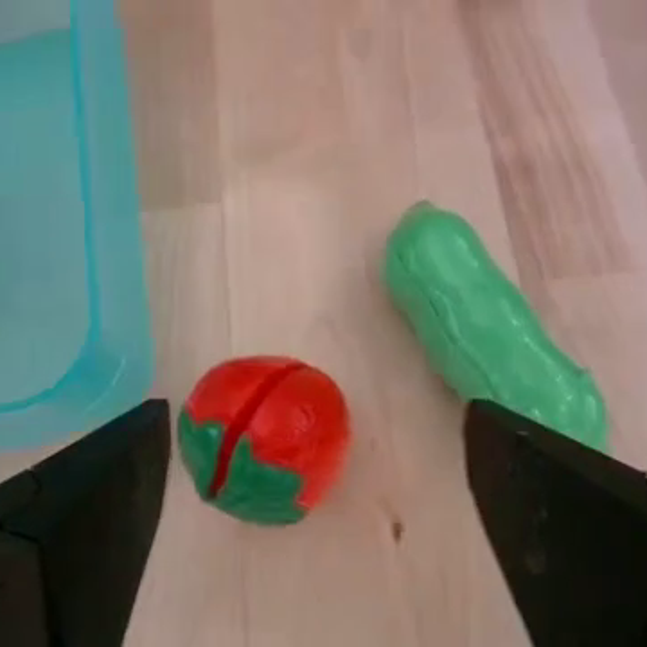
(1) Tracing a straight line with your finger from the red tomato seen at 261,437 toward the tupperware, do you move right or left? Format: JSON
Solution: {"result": "left"}
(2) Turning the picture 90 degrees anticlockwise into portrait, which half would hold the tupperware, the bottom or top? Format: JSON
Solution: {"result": "bottom"}
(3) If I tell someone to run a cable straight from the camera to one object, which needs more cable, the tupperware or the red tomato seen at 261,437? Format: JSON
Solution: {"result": "the tupperware"}
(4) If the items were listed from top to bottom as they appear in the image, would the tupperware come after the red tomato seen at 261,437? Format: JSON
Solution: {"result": "no"}
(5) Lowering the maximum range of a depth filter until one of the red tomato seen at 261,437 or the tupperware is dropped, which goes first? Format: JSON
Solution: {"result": "the tupperware"}
